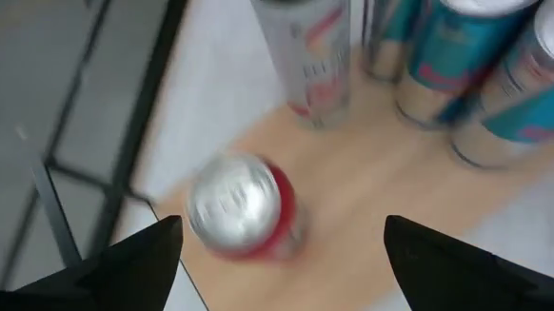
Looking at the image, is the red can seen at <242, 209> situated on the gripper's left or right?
left
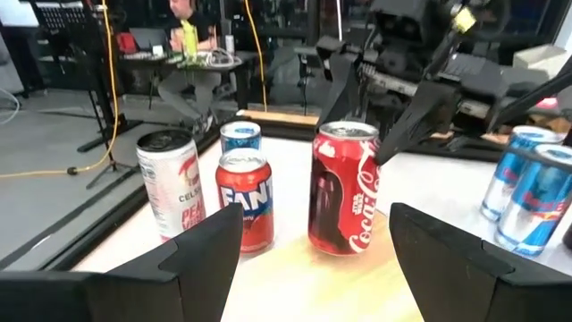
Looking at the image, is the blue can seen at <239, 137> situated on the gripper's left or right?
left
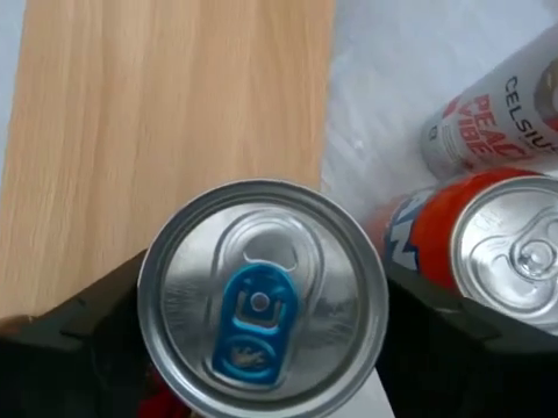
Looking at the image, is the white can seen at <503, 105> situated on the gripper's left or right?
right
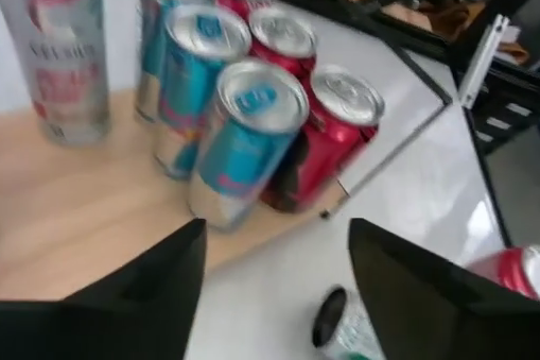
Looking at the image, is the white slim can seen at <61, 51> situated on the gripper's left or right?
left
